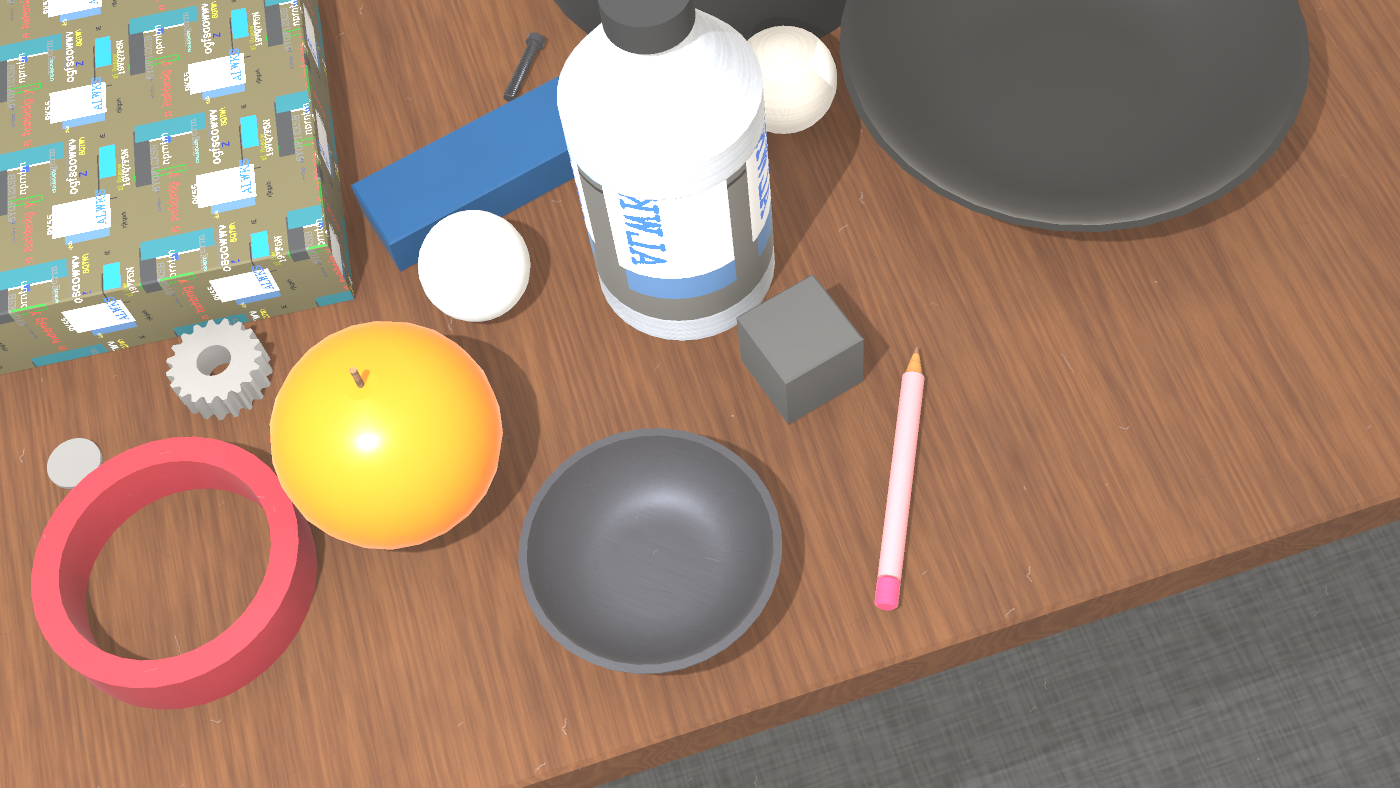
| the block near (801,348) distance from lens | 60.3 cm. |
| depth of the bowl near (1077,100) | 68.1 cm. |
| estimated depth of the ball near (794,77) | 65.5 cm. |
| range to point (987,552) | 59.6 cm. |
| which farther point (233,628) vs point (1381,2) | Point (1381,2). |
| closest between point (172,159) and point (684,153) | Point (684,153). |
